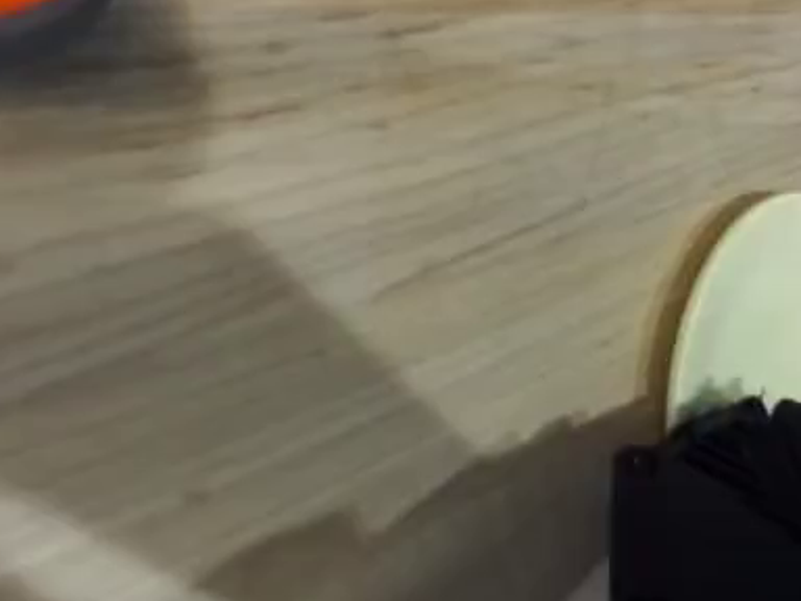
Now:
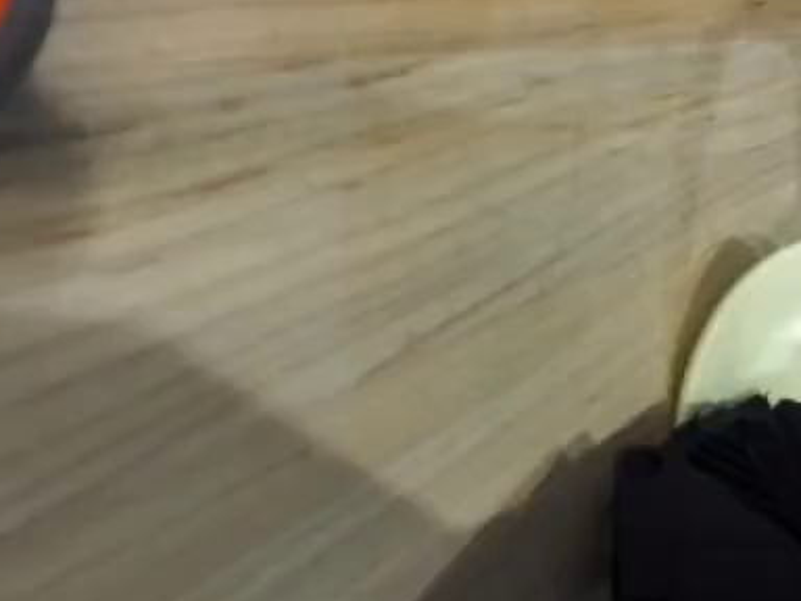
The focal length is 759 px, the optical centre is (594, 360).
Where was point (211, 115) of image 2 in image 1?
[257, 55]
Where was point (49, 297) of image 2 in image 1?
[113, 194]
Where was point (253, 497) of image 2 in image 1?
[273, 383]
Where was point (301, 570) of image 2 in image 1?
[311, 452]
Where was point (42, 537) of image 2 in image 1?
[97, 386]
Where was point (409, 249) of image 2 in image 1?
[430, 186]
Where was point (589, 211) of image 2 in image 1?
[614, 168]
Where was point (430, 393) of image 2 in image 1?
[441, 316]
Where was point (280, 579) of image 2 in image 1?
[292, 455]
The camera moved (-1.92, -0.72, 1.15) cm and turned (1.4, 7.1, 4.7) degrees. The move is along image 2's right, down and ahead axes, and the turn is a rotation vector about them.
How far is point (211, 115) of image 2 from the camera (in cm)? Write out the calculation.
Match in image 1: (257, 55)
Lens distortion: small
Corrected for the turn = (257, 55) rotated by (-1.4, -7.1, -4.7) degrees = (116, 91)
Disparity in x = 116 - 211 = -95 px
Pixels from centre = 116 - 594 = -478 px
Depth = (focal length * move right - pixels from centre * move ahead) / disparity = (759 * (-1.92) - (-478) * 1.15) / (-95) = (-1457.28 - (-549.7)) / (-95) = -907.58 / (-95) = 9.6 cm
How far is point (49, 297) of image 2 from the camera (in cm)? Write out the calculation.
Match in image 1: (113, 194)
Lens distortion: small
Corrected for the turn = (113, 194) rotated by (-1.4, -7.1, -4.7) degrees = (-41, 246)
Disparity in x = -41 - 49 = -90 px
Pixels from centre = -41 - 594 = -635 px
Depth = (focal length * move right - pixels from centre * move ahead) / disparity = (759 * (-1.92) - (-635) * 1.15) / (-90) = (-1457.28 - (-730.25)) / (-90) = -727.03 / (-90) = 8.1 cm
